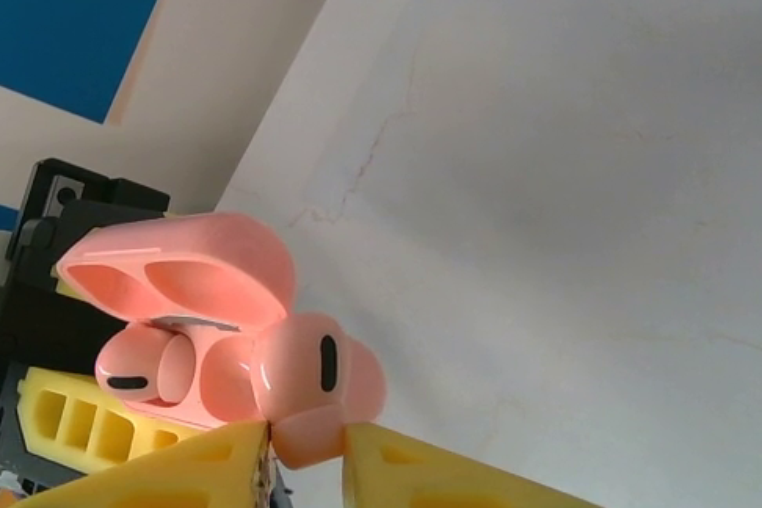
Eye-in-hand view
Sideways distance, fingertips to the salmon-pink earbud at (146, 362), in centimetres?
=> 3.1 left
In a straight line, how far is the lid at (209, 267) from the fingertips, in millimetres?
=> 33
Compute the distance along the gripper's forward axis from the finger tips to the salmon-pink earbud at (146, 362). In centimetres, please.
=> 2.7
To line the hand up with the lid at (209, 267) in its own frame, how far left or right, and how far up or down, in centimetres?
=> 1.6 left; 2.0 up
